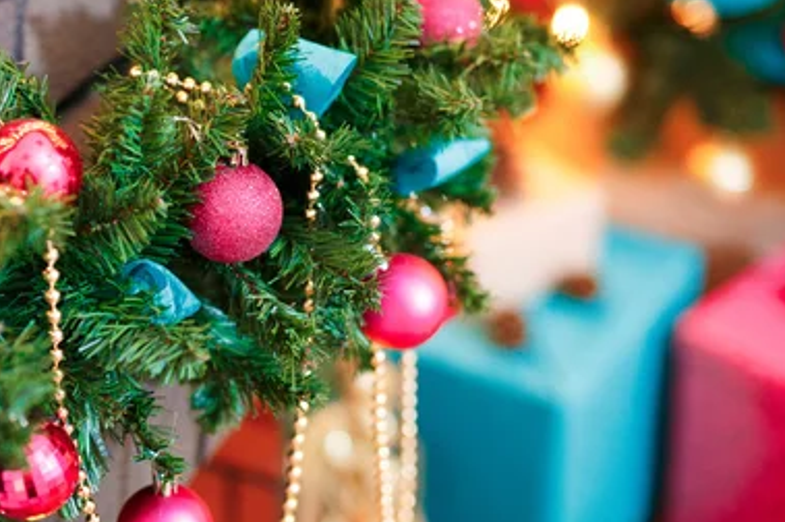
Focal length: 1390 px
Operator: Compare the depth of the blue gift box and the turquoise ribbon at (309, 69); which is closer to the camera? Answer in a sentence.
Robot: The turquoise ribbon is closer.
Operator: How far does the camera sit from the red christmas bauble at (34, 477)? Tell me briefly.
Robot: About 694 millimetres from the camera.
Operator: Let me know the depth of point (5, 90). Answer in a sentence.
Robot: The camera is 735 millimetres from point (5, 90).
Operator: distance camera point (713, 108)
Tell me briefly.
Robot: 1560 millimetres.
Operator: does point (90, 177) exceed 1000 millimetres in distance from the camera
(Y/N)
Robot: N
